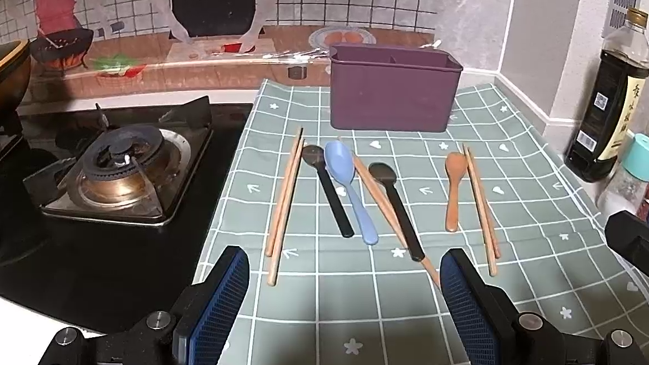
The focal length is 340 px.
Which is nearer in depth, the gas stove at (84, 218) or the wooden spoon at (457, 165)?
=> the gas stove
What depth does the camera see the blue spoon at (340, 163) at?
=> about 40.8 centimeters
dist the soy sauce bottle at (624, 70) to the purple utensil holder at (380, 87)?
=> about 34.8 centimeters
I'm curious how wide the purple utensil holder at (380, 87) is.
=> about 18.1 centimeters
